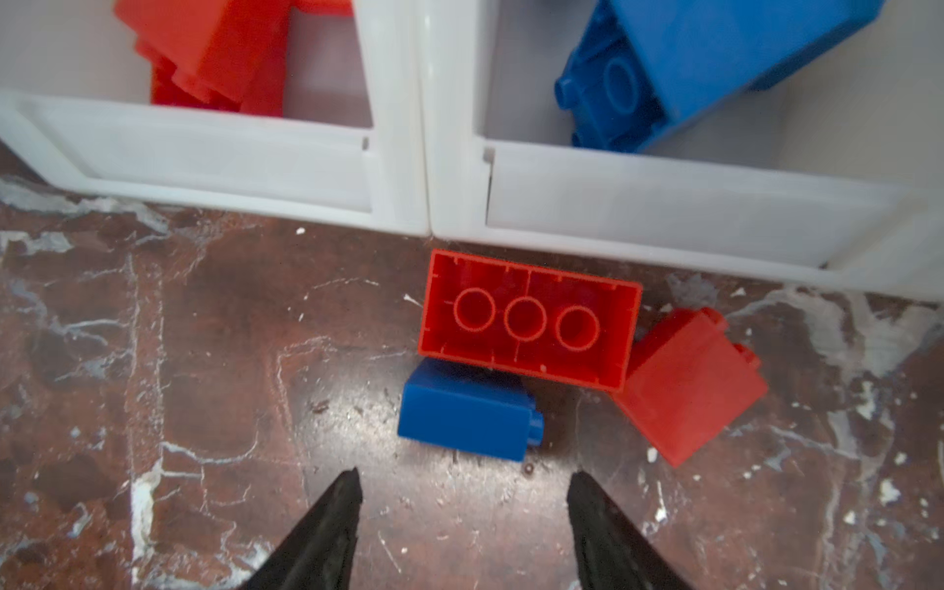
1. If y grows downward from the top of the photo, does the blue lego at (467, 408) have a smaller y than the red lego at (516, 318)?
no
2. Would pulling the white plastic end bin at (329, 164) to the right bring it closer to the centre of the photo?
yes
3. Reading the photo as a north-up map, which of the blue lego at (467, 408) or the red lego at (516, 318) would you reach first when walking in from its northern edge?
the red lego
